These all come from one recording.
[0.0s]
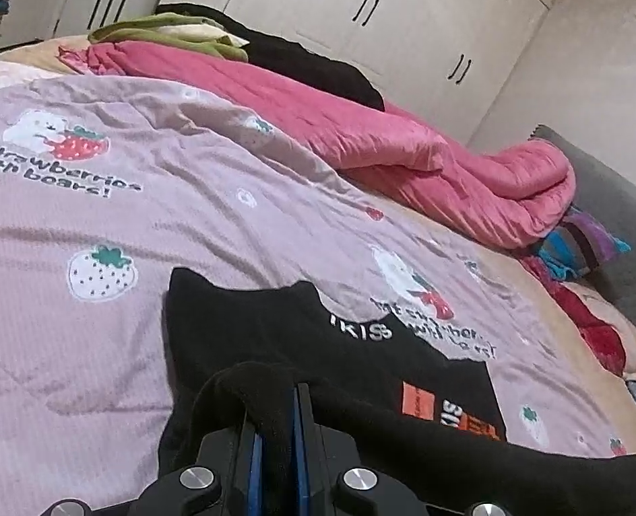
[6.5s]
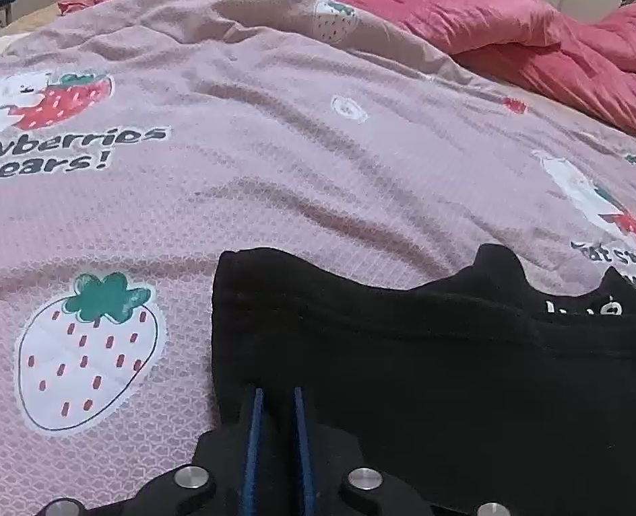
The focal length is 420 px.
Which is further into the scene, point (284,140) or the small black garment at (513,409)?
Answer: point (284,140)
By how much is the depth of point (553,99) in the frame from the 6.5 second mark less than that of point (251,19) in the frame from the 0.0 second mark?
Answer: 150.2 cm
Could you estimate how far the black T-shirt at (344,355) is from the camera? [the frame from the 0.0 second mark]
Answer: 40.1 cm
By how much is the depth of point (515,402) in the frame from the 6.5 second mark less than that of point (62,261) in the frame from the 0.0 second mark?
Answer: 14.3 cm
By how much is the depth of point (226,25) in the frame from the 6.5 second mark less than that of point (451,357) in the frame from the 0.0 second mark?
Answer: 12.3 cm
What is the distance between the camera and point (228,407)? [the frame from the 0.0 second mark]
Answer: 10.6 cm
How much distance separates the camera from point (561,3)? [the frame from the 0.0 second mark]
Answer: 231.6 cm
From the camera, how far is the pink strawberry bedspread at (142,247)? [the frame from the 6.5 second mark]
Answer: 18.5 cm
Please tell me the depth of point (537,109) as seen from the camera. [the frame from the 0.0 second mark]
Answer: 245.4 cm
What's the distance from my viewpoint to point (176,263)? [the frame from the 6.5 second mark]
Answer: 18.3 cm
